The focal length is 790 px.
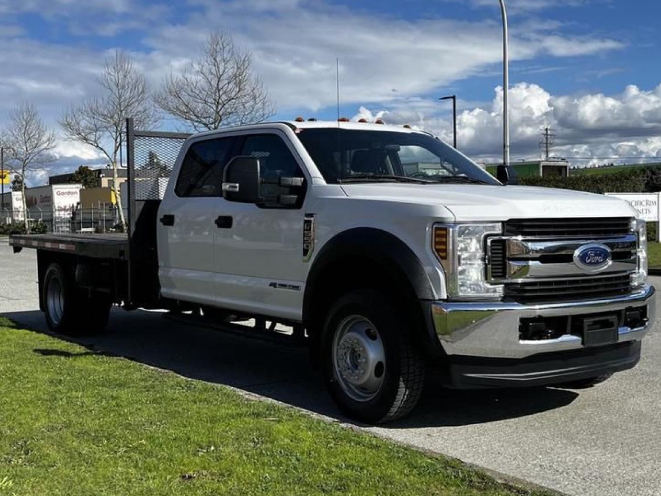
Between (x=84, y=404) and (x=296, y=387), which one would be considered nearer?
(x=84, y=404)

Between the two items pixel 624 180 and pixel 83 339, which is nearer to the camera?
pixel 83 339

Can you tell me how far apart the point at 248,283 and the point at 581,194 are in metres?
2.71

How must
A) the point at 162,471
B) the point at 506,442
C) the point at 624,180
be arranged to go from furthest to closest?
the point at 624,180, the point at 506,442, the point at 162,471

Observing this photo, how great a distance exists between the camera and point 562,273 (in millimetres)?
5049

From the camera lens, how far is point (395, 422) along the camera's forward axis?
5380 mm

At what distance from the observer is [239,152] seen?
6.96 meters

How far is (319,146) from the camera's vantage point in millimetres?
6321

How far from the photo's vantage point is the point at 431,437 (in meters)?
5.13

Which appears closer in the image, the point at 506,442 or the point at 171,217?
the point at 506,442

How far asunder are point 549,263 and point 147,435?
2693 millimetres

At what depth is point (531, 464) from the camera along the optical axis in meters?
4.56

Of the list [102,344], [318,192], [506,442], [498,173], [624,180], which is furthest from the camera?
[624,180]

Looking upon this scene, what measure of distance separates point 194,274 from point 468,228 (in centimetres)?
318

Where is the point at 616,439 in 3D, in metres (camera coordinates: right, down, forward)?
(1.81, 1.21, 5.02)

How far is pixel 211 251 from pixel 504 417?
9.55 ft

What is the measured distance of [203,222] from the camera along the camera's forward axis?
23.1ft

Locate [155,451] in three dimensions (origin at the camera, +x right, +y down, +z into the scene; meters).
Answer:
(-0.98, 1.14, 4.47)

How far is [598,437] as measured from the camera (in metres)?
5.07

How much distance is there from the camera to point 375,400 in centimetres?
528

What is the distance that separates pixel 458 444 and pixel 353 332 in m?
1.05

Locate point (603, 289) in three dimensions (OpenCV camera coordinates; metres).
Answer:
(1.83, 0.28, 5.30)

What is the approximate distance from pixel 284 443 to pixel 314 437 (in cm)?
24
